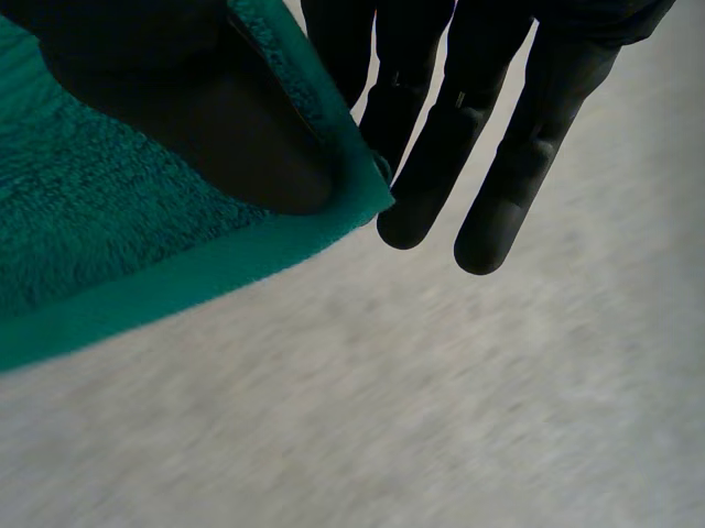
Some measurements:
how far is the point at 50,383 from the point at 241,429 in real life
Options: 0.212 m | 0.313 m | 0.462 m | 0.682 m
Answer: 0.212 m
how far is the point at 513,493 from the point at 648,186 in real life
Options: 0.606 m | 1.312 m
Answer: 0.606 m
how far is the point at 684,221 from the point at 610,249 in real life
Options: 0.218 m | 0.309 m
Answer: 0.218 m
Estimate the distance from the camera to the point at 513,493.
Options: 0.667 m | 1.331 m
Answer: 0.667 m
